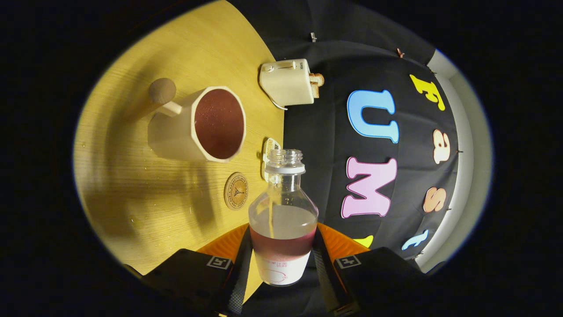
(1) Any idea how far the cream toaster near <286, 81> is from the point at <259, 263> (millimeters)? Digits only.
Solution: 475
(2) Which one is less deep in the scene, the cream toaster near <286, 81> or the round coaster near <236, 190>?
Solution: round coaster
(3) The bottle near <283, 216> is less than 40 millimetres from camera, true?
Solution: no
